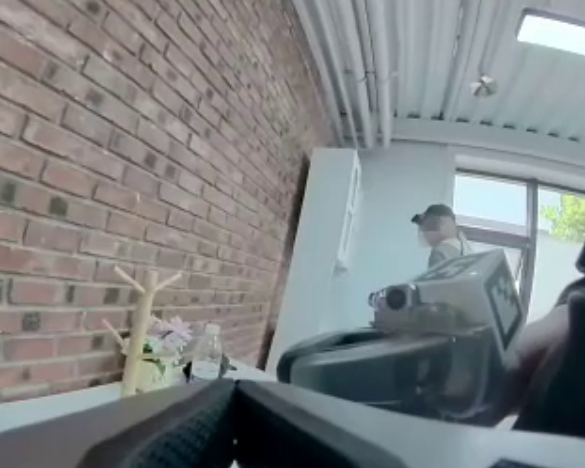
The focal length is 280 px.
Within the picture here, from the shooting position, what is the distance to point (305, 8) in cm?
143.7

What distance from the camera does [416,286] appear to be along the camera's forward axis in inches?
8.82

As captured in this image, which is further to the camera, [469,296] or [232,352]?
[232,352]

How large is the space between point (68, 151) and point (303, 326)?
1.405 meters

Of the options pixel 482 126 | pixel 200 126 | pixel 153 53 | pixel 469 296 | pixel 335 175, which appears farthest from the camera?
pixel 482 126

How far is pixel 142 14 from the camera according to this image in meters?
0.527

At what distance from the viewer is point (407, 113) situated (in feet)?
9.596

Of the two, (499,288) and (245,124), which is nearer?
(499,288)

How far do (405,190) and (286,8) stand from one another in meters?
2.099

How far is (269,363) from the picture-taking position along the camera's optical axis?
5.094 ft

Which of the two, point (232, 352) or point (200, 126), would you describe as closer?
point (200, 126)

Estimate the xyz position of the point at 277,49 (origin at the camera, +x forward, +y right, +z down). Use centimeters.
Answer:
(126.4, -4.5, -90.0)

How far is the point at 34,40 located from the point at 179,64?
0.406 meters

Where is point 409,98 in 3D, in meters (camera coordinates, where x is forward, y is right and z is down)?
(2.677, 1.186, -1.331)

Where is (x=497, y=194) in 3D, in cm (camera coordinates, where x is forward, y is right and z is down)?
(297.4, 232.3, -45.0)

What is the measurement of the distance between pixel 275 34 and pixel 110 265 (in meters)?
1.279

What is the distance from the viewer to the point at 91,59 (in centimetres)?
43.8

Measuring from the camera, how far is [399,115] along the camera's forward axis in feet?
9.755

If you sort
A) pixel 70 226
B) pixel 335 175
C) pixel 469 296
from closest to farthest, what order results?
pixel 469 296 → pixel 70 226 → pixel 335 175

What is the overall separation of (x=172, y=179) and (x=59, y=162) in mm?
330

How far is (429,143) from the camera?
2958 mm

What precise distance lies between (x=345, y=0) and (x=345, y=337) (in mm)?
1715

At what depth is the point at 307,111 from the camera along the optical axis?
5.863ft
